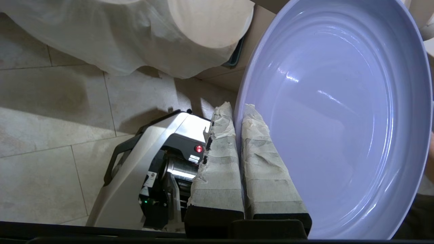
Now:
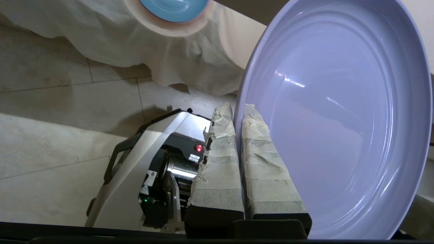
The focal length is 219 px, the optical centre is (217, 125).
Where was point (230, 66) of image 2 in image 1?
[183, 41]
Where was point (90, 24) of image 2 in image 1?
out of view
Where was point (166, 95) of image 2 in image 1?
[134, 82]
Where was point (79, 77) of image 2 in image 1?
[37, 60]
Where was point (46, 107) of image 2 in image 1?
out of view
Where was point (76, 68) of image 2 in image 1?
[33, 50]
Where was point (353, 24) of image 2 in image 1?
moved
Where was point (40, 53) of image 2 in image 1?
out of view
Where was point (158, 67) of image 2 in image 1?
[106, 42]
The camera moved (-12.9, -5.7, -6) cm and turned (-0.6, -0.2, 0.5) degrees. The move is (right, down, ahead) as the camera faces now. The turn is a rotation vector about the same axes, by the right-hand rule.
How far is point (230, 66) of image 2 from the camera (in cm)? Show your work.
In image 1: (183, 41)
Lens distortion: small
With the camera's turn undone = (183, 41) rotated by (0.6, 0.2, -0.5) degrees = (183, 39)
Disparity in x = 183 - 230 = -47 px
Pixels from centre = 183 - 217 = -34 px
Depth = (focal length × move right - pixels from centre × move ahead) / disparity = (219 × (-12.9) - (-34) × (-6)) / (-47) = (-2825.1 - 204) / (-47) = -3029.1 / (-47) = 64.4 cm
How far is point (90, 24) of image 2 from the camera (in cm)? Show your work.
In image 1: out of view, so can't triangulate
Estimated depth ≈ 49.9 cm
